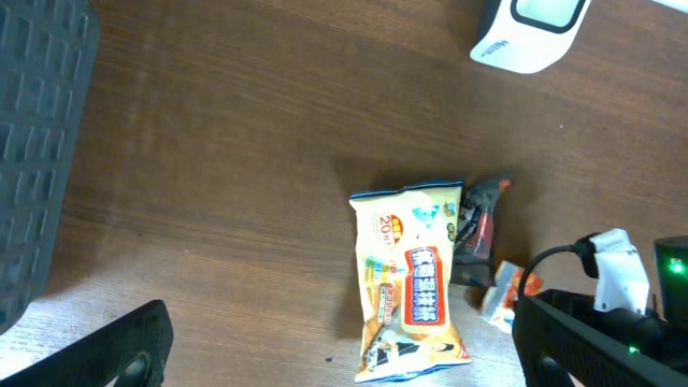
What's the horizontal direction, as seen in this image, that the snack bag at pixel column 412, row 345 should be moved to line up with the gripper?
left
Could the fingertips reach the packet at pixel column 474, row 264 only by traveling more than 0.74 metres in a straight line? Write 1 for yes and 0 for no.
0
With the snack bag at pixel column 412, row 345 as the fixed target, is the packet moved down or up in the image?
down
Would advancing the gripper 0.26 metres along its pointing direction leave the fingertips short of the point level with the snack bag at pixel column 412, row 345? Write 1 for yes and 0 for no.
0
